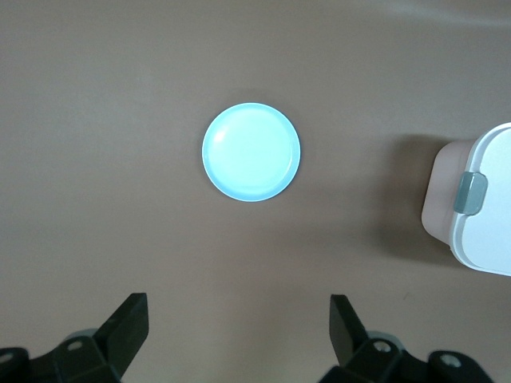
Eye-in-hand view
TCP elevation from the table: 45.6cm.
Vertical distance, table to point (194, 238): 0.0cm.
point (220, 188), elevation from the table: 1.8cm.
